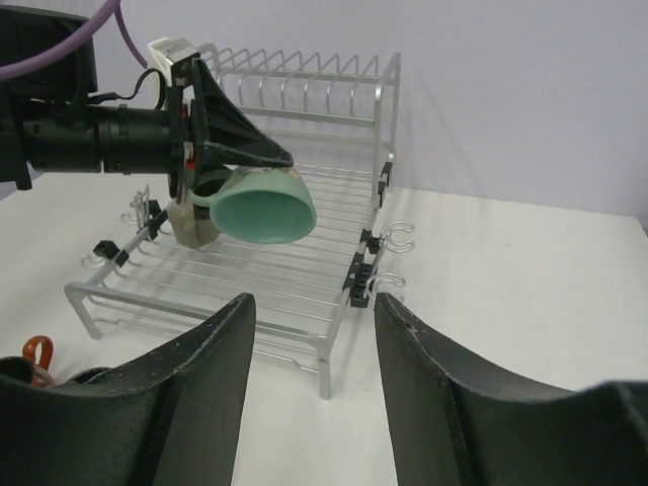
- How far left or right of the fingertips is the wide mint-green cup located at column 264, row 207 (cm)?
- The side offset from the fingertips to the wide mint-green cup located at column 264, row 207 works out to 5.3 cm left.
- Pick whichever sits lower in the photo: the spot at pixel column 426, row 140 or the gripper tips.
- In the photo, the gripper tips appear lower than the spot at pixel column 426, row 140.
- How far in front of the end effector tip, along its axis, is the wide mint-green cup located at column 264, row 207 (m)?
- The along-axis distance from the fingertips to the wide mint-green cup located at column 264, row 207 works out to 0.197 m.
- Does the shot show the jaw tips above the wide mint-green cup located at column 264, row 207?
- No.
